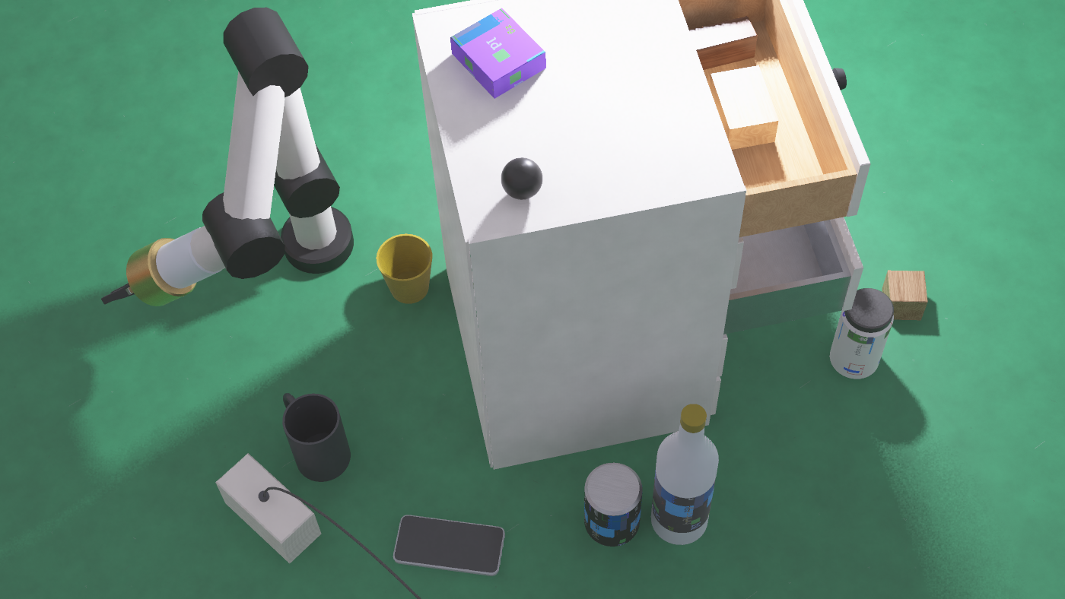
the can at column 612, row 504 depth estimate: 1.96 metres.
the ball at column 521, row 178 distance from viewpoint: 1.63 metres.
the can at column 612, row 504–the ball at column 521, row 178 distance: 0.52 metres.
